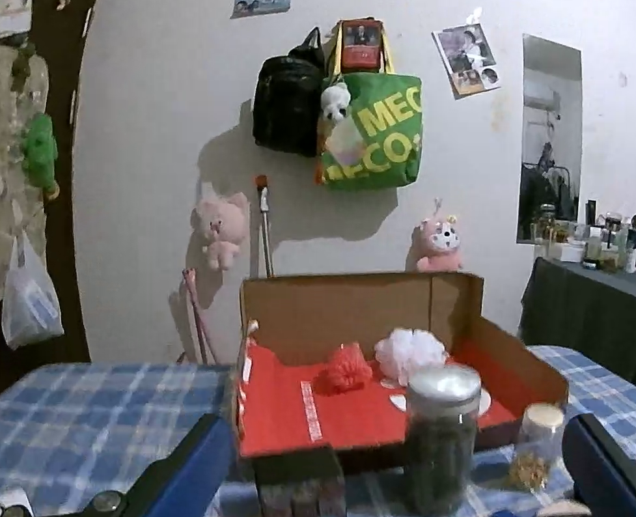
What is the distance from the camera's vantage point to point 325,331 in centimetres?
58.4

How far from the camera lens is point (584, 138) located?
132.7 cm

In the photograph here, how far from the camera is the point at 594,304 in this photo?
1.001 metres

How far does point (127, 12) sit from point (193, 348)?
4.518ft

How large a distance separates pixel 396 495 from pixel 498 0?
168.7 centimetres

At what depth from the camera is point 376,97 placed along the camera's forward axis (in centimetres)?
113.6

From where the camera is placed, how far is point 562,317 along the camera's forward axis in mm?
1176

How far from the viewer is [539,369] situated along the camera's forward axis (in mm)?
408

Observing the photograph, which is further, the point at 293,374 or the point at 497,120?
the point at 497,120

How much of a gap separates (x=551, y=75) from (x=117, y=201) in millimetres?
1749

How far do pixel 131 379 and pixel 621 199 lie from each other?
72.76 inches

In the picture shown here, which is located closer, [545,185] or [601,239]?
[601,239]

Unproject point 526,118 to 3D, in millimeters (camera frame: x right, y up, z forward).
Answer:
(769, 566, 1321)

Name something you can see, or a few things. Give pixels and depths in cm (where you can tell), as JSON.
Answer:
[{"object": "red mesh pouf", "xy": [345, 366]}, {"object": "cardboard box", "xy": [520, 366], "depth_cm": 45.1}, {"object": "dark box", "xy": [299, 486], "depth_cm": 25.4}, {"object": "white pouf", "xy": [414, 351], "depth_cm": 50.8}, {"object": "metal lid", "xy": [444, 381], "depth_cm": 27.4}]

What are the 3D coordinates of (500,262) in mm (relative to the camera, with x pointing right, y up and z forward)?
(696, -7, 1418)

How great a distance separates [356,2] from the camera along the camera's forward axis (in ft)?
4.127

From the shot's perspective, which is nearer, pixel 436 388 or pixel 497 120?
pixel 436 388

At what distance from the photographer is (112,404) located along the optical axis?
18.32 inches
